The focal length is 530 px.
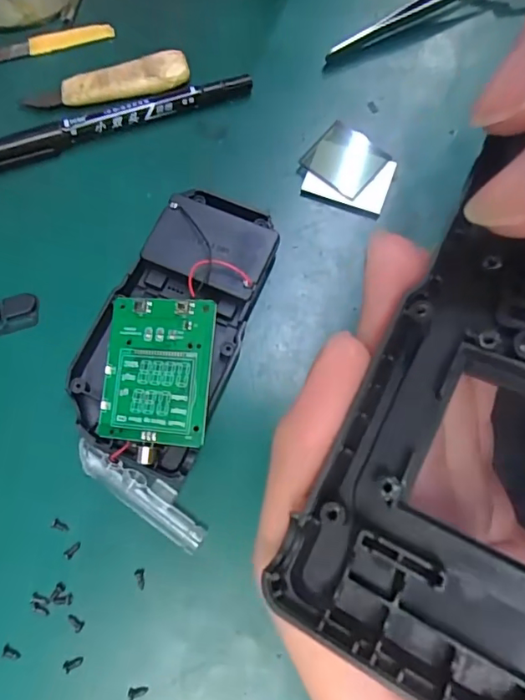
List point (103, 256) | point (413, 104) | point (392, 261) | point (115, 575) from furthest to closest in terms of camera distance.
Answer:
point (413, 104)
point (103, 256)
point (115, 575)
point (392, 261)

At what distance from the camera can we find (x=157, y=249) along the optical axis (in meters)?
0.220

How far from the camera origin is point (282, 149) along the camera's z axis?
0.829 feet

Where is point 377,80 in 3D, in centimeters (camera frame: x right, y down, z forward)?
(5.7, -13.4, 26.3)

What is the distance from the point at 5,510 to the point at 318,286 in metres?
0.156

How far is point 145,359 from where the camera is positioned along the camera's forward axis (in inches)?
8.06

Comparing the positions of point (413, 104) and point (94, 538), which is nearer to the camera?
point (94, 538)

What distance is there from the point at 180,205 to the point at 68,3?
139mm

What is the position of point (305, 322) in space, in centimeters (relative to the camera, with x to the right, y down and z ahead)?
(1.8, -1.2, 22.8)

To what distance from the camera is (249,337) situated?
0.227m

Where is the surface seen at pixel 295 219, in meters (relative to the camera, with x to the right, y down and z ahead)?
(0.015, -0.060, 0.241)

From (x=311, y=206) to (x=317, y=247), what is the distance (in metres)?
0.021

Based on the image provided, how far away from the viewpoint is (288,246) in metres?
0.238

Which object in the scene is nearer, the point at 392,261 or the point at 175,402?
the point at 392,261

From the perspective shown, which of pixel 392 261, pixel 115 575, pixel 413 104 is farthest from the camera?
pixel 413 104

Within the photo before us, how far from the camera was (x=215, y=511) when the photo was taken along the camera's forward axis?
209 millimetres

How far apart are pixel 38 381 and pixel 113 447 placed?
0.048 metres

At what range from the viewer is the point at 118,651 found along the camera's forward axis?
0.192m

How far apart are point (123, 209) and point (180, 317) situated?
71 mm

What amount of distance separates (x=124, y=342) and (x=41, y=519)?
0.075 meters

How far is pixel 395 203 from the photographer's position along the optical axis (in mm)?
244

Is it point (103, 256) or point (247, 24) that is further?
point (247, 24)

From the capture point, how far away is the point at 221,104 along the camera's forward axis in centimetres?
25.4
